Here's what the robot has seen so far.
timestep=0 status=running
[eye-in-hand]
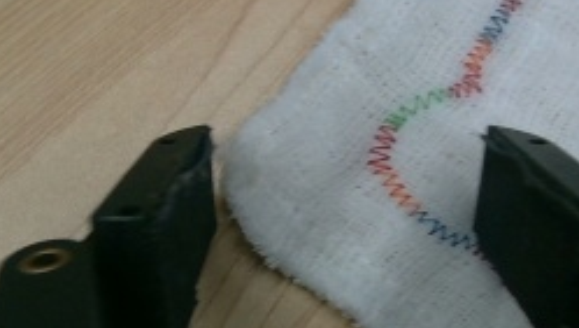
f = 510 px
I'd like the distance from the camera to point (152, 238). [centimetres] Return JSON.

{"value_cm": 6.8}

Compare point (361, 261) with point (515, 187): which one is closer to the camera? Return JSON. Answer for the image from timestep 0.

{"value": "point (515, 187)"}

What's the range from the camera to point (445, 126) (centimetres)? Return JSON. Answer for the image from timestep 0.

{"value_cm": 11.4}

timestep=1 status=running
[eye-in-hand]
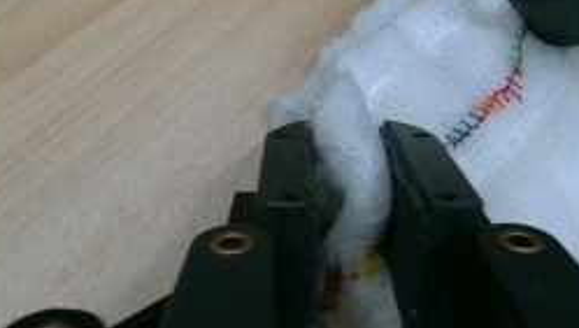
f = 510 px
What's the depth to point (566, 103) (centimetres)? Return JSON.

{"value_cm": 11.4}

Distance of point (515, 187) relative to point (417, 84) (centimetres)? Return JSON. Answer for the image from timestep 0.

{"value_cm": 4.4}

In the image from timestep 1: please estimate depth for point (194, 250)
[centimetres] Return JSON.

{"value_cm": 7.1}

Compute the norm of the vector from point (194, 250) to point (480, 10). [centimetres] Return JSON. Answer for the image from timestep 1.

{"value_cm": 8.9}

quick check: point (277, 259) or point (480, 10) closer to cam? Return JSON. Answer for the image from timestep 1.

{"value": "point (277, 259)"}

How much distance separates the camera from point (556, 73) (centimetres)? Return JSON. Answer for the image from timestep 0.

{"value_cm": 12.0}

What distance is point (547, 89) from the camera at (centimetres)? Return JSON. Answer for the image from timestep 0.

{"value_cm": 11.8}

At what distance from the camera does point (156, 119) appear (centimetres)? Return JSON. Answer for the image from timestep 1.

{"value_cm": 11.9}

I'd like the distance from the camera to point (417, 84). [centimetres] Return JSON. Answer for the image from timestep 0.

{"value_cm": 11.9}

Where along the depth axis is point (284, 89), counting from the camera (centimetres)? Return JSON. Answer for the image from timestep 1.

{"value_cm": 12.5}

